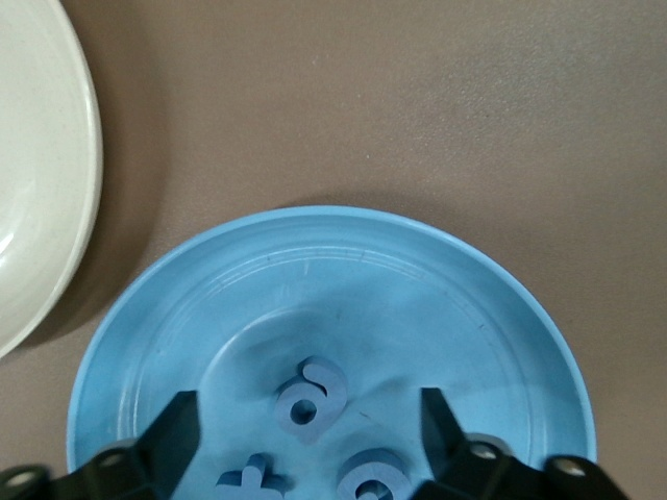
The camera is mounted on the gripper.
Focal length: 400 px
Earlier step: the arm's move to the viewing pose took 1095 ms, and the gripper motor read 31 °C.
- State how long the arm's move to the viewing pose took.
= The move to the viewing pose took 1095 ms.
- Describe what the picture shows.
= A black gripper is over a round plate holding several small letter- or number-shaped pieces, with part of a pale dish to the left on a brown surface.
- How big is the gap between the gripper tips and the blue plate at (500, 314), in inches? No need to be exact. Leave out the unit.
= 3
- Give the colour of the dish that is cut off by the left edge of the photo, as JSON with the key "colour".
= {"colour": "cream"}
